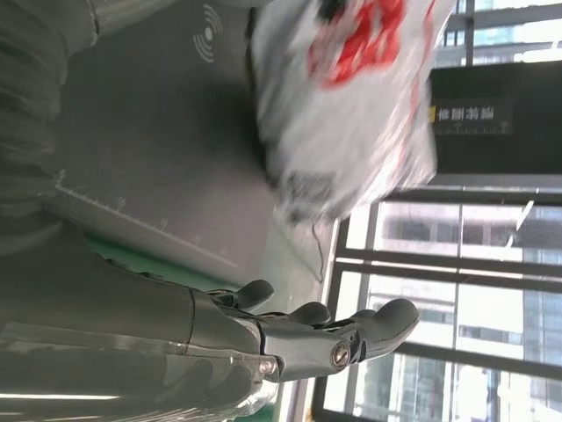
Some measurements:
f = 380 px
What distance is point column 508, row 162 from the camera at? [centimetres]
38.8 cm
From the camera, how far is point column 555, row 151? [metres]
0.371 m
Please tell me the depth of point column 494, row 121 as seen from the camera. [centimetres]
40.7 cm
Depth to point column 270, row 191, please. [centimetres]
54.2 cm
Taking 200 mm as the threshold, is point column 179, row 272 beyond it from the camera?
yes
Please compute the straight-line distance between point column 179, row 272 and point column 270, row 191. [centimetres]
20.5 cm
